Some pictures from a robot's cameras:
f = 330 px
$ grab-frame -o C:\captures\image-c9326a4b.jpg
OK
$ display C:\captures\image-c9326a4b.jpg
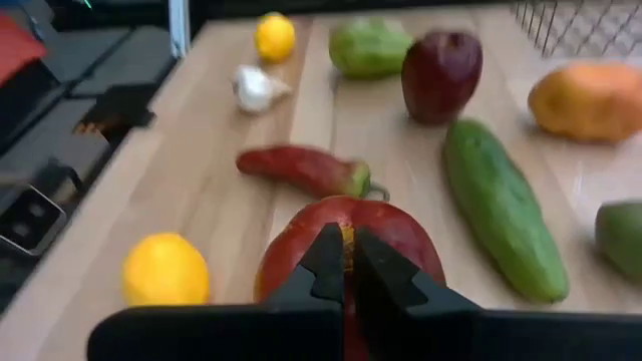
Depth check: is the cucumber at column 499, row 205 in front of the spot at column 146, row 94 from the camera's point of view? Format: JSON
{"estimate": true}
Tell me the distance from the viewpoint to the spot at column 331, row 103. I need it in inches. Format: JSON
{"estimate_in": 14.3}
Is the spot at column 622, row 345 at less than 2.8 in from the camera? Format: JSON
{"estimate": true}
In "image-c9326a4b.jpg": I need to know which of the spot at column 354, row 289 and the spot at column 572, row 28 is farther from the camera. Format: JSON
{"estimate": "spot at column 572, row 28"}
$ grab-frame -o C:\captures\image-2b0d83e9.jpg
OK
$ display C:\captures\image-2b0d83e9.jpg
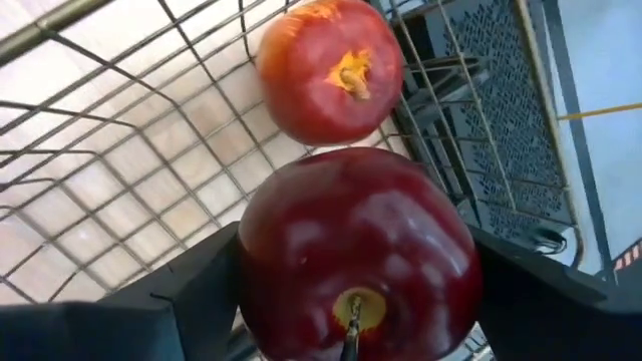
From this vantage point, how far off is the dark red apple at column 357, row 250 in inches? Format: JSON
{"estimate_in": 2.8}
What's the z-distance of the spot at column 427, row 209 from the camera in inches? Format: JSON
{"estimate_in": 3.0}
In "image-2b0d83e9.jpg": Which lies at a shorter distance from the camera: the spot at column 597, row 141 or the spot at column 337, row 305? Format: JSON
{"estimate": "spot at column 337, row 305"}
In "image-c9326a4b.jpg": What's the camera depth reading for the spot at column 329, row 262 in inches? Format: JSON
{"estimate_in": 3.0}
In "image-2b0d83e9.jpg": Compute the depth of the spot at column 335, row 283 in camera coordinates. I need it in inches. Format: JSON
{"estimate_in": 2.8}
